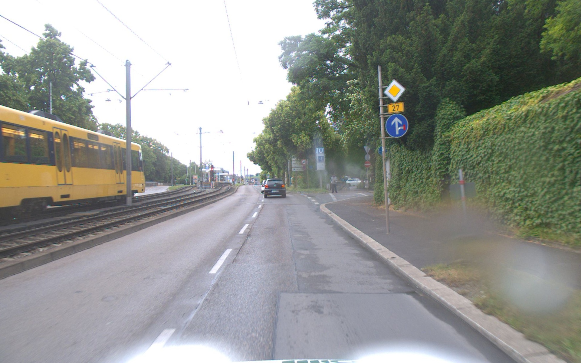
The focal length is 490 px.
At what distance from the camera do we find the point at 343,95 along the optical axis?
2871 centimetres

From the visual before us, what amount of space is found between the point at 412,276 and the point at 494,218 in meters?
5.88

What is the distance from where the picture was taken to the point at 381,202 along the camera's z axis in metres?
23.4

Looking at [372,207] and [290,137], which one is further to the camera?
[290,137]

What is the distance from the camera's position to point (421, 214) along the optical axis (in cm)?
1747

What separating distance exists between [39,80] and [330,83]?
35601mm

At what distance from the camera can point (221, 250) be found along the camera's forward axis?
36.6 ft

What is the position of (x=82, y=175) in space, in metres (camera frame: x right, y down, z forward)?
(-9.05, -0.14, 20.80)

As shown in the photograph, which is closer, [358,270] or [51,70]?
[358,270]

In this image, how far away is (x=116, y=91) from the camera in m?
26.0

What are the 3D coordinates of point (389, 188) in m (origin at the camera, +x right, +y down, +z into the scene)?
(4.20, 0.43, 21.73)

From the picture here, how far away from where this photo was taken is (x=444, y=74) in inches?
649

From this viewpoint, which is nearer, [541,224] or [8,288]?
[8,288]

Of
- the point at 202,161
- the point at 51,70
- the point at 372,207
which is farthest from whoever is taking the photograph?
the point at 202,161

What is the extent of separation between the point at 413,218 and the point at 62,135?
13.6m

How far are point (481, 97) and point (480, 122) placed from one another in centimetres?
225

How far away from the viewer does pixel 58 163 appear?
1883cm

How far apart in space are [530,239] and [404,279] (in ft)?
13.0

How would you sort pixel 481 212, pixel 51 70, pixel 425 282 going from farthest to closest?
1. pixel 51 70
2. pixel 481 212
3. pixel 425 282

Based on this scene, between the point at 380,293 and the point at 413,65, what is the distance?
10.6 meters

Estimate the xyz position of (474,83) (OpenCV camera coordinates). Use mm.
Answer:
(5609, -2840, 15324)

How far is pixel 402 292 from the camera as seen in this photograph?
6969 millimetres

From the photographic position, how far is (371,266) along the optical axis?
900cm
